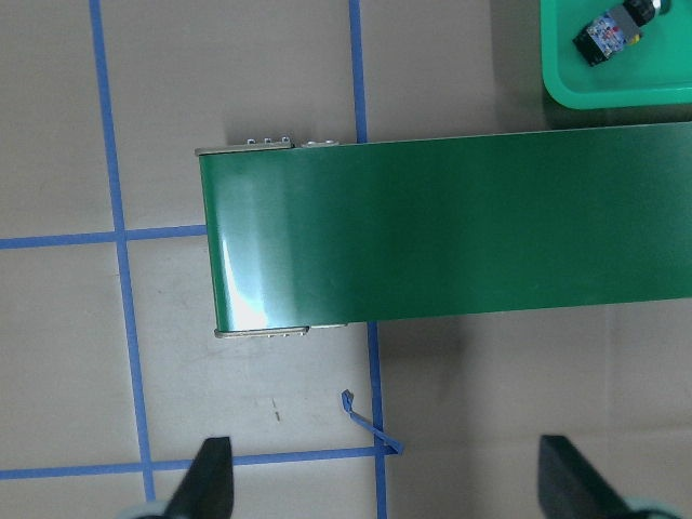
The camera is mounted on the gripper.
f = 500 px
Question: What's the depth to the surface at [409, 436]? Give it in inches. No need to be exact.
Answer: About 20 in.

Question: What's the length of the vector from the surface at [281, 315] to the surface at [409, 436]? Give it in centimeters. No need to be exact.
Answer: About 20 cm.

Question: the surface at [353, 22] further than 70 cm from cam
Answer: No.

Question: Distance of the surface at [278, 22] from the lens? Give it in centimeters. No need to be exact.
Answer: About 46 cm.

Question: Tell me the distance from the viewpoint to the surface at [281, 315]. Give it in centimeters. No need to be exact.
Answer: About 42 cm.

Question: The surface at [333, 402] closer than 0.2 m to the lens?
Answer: No.

